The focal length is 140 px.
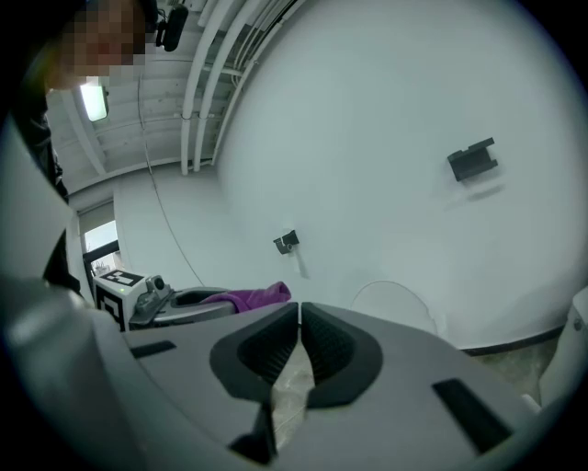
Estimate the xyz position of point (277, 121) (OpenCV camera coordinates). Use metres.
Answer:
(-0.138, -0.797, 0.805)

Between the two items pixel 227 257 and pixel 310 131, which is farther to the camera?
pixel 227 257

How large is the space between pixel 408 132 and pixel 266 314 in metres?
0.709

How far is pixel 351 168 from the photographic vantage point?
605 millimetres

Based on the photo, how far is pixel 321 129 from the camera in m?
0.631

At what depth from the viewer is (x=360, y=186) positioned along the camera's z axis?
0.605 m

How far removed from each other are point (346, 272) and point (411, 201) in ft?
1.726

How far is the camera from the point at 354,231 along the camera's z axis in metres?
0.701

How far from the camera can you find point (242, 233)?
5.625 feet

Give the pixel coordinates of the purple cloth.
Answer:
(253, 296)

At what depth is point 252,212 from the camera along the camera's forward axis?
1369 mm

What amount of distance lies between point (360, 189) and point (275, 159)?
2.180 feet

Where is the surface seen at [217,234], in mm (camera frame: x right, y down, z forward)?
(-1081, -18, 1707)

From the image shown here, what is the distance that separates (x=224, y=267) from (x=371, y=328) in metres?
1.922

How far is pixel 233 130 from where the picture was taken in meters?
1.214

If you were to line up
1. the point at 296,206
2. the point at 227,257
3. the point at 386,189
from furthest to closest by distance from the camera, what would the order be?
the point at 227,257, the point at 296,206, the point at 386,189

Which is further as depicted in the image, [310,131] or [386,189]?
[310,131]

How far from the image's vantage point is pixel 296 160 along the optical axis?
81.4cm
